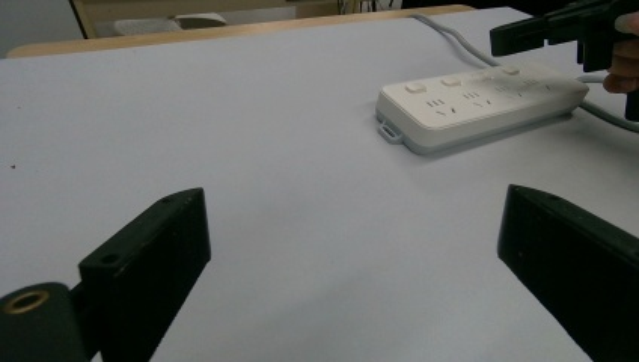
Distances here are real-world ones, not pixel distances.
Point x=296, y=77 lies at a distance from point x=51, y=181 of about 23 cm.
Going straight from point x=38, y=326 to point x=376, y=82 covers 35 cm.
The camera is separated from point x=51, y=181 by 21 cm.
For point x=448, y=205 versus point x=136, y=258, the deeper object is point x=448, y=205.
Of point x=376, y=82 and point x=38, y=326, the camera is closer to point x=38, y=326.
